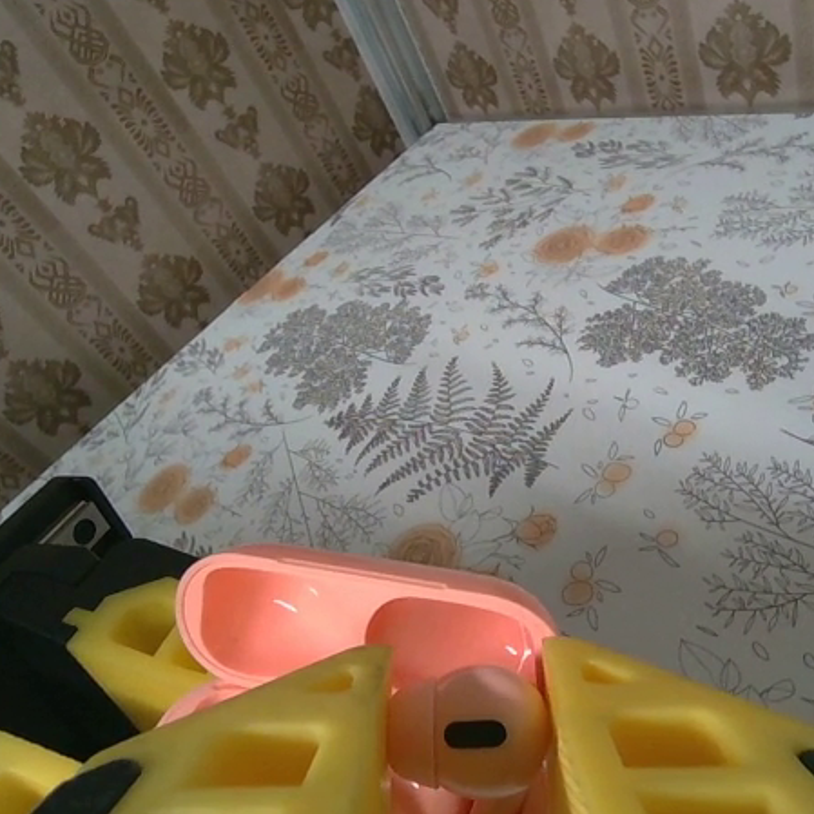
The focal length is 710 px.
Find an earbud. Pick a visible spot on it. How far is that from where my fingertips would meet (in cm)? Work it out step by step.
Where the fingertips would meet: pixel (465, 677), depth ≈ 9.3 cm
Earbud: pixel (470, 733), depth ≈ 7.9 cm
Forward = object depth - fingertip depth = 7.9 - 9.3 = -1.4 cm
Right of the fingertips ≈ 0.0 cm
Down from the fingertips ≈ 0.1 cm
Total distance = sqrt(forward^2 + right^2 + down^2) = sqrt((-1.4)^2 + 0.0^2 + 0.1^2) = 1.4 cm
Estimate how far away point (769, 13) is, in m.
0.471
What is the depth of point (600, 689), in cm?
7.5
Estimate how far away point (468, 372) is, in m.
0.413
